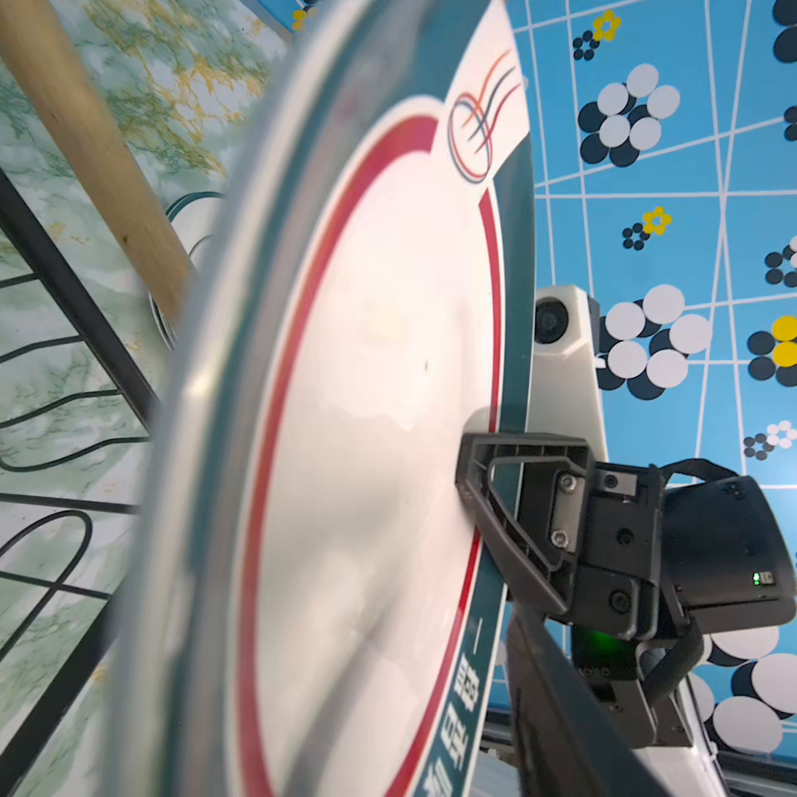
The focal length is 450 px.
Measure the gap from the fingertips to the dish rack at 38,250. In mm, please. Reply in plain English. From the end effector fingertips to the dish rack at 38,250 it is 173 millimeters.
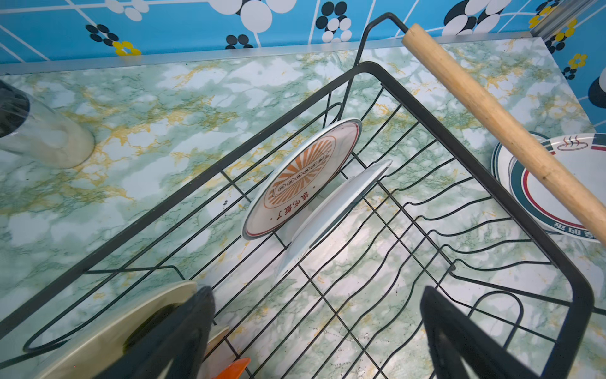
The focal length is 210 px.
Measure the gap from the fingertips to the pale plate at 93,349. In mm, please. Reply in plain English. From the end effector fingertips to the pale plate at 93,349 it is 197 millimeters.
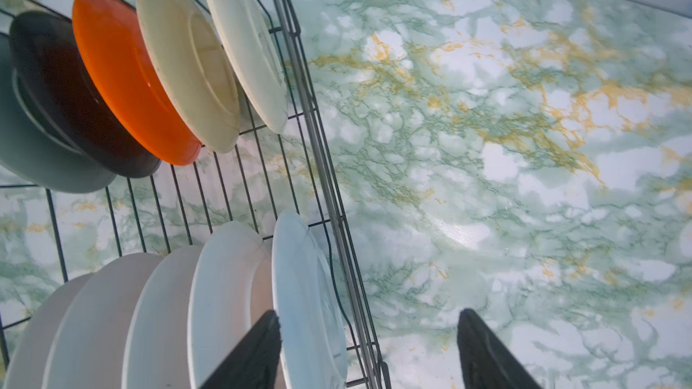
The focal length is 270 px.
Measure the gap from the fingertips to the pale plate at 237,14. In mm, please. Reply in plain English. From the end effector fingertips to the pale plate at 237,14 it is 220 millimeters.
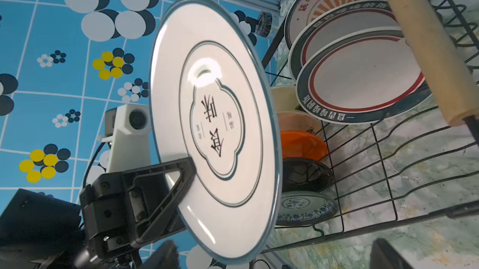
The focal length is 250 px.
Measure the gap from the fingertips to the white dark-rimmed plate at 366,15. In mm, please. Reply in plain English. From the end effector fingertips to the white dark-rimmed plate at 366,15 it is 287 millimeters.
